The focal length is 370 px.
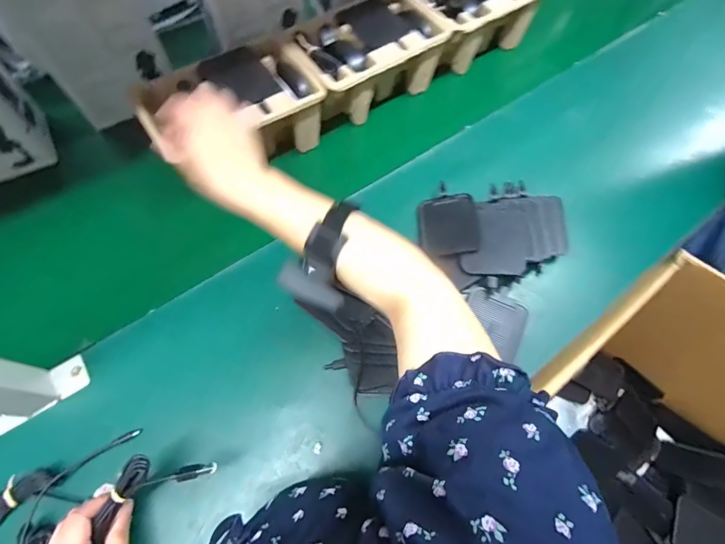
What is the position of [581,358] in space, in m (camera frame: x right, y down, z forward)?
(0.256, 0.102, 0.438)

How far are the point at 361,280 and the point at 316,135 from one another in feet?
1.07

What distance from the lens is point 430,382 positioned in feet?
0.82

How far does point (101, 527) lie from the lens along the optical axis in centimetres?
34.8

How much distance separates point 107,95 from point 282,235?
0.42 metres

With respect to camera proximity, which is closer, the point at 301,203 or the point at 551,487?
the point at 551,487

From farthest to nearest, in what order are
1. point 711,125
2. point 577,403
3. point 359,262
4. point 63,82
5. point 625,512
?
point 711,125 → point 577,403 → point 625,512 → point 63,82 → point 359,262

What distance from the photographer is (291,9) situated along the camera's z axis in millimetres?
594

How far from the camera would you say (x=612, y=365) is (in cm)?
71.4

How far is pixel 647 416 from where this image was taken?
2.255ft

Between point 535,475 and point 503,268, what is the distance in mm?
333

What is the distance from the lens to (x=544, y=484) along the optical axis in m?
0.18

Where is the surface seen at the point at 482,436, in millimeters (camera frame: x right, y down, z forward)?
(64, 88, 200)

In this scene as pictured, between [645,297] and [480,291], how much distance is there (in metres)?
0.20

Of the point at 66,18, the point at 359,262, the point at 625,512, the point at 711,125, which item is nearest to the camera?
the point at 359,262

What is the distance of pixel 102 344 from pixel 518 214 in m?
0.56

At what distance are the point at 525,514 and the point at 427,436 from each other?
2.54 inches

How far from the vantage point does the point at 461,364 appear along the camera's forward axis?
250 millimetres

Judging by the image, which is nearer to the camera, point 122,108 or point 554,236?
point 554,236

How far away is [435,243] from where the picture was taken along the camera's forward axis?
525mm

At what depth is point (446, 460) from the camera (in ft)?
0.65

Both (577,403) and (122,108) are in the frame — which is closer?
(122,108)

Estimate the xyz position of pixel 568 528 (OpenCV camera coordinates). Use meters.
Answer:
(0.090, 0.112, 0.164)
